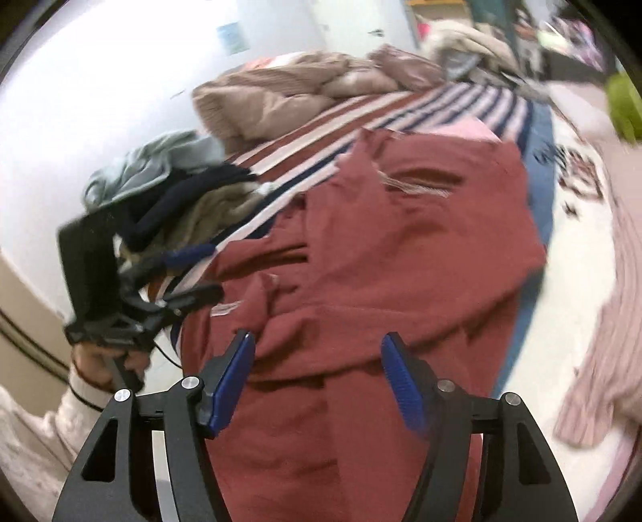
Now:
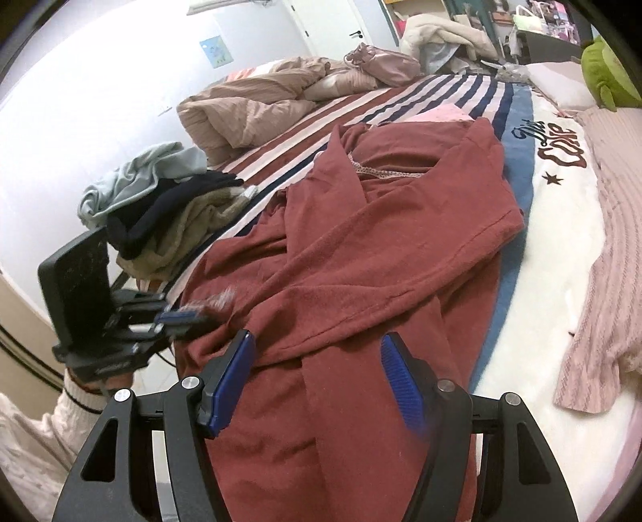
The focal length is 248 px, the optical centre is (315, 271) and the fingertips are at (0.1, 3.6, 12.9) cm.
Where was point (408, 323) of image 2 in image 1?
[433, 351]
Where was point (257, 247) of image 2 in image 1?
[275, 253]
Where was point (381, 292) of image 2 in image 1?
[407, 317]
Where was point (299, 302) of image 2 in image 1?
[323, 320]
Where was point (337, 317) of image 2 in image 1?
[362, 338]
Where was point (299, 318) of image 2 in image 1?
[322, 336]
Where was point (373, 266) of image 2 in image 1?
[399, 289]
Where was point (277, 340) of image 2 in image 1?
[298, 356]
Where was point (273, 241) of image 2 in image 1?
[292, 248]
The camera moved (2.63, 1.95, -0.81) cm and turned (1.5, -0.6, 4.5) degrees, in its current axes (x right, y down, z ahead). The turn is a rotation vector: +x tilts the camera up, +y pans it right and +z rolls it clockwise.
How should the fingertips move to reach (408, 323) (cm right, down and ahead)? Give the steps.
In image 1: (433, 351)
Lens distortion: too large to triangulate
Depth ≈ 16.4 cm
Right of the camera ≈ 6.6 cm
Down from the camera ≈ 3.6 cm
From the fingertips = (right, down, depth) - fingertips = (6.6, 3.6, 16.4) - (0.1, 3.6, 12.9) = (6.5, 0.0, 3.5) cm
Would closing now pinch that exact spot? no
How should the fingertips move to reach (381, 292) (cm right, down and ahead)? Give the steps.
In image 1: (407, 317)
Lens distortion: too large to triangulate
Depth ≈ 18.2 cm
Right of the camera ≈ 5.0 cm
Down from the camera ≈ 1.6 cm
From the fingertips = (right, down, depth) - fingertips = (5.0, 1.6, 18.2) - (0.1, 3.6, 12.9) = (4.9, -2.0, 5.3) cm
Would closing now pinch that exact spot? no
